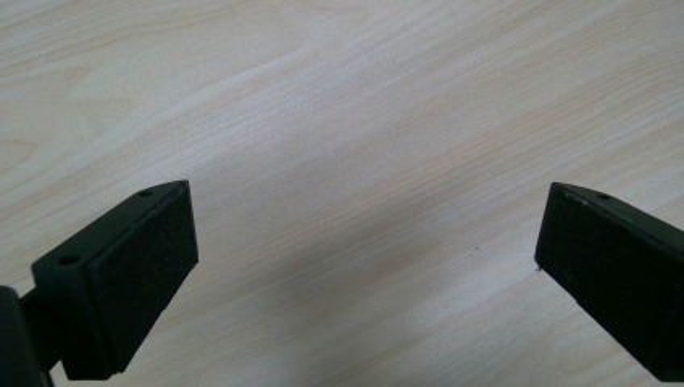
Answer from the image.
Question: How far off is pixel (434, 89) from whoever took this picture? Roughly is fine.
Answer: Approximately 6 inches.

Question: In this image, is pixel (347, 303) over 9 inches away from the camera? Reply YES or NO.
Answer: NO.

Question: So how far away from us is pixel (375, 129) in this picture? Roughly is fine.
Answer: Approximately 6 inches.

